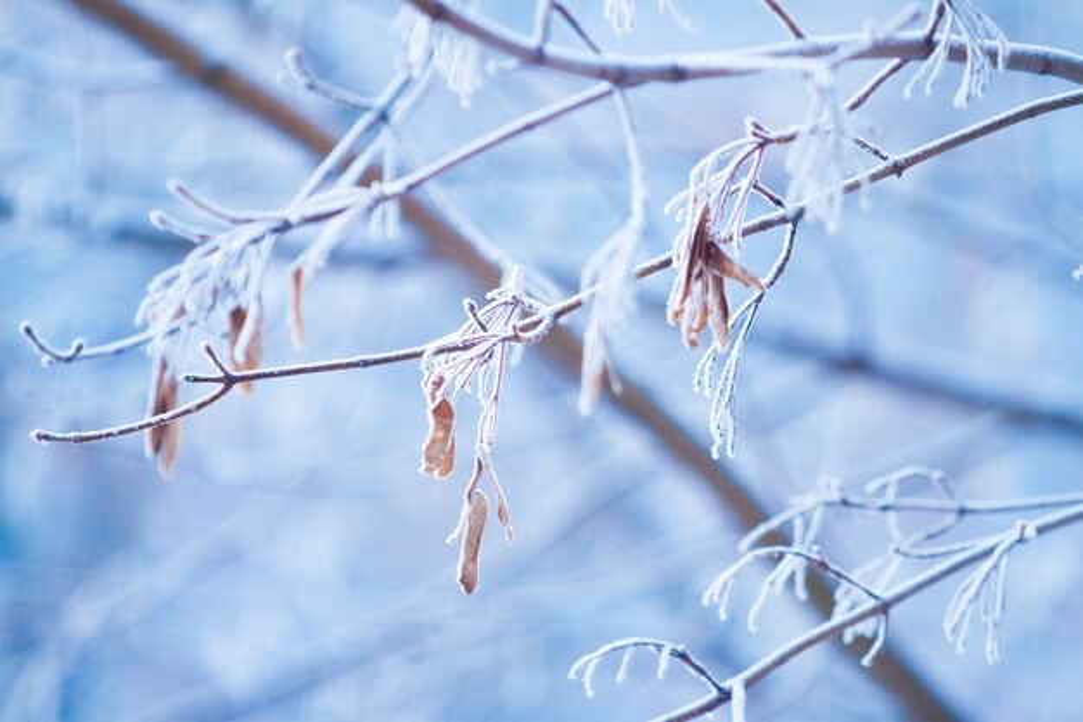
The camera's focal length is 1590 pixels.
Q: What's the camera's distance to the maple seed located at <704, 286>? Say it as you would aloud.
A: Forty-five centimetres.
Q: What is the maximum extent of the maple seed located at <704, 286>? Say it as you would aloud.
A: Four centimetres.
